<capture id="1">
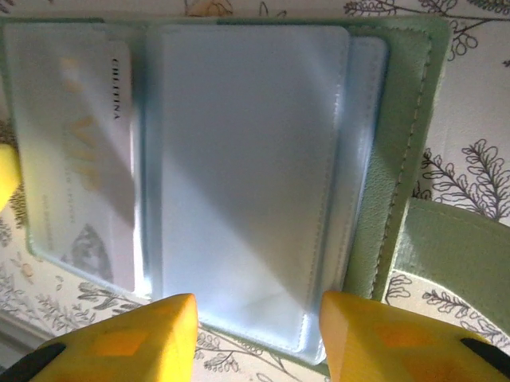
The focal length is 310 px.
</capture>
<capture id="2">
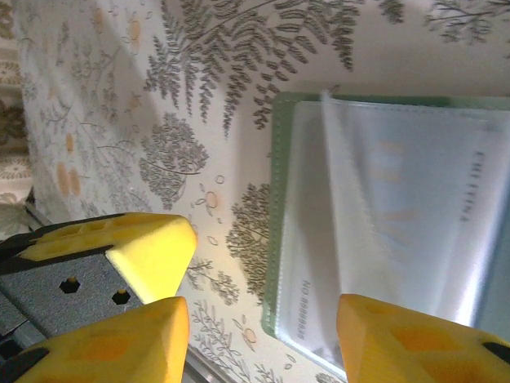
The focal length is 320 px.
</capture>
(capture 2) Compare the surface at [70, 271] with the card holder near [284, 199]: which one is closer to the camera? the surface at [70, 271]
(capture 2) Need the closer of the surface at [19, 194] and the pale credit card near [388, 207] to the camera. the pale credit card near [388, 207]
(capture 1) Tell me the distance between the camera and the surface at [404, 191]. approx. 76 millimetres
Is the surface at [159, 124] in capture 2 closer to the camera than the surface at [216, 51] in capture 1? no
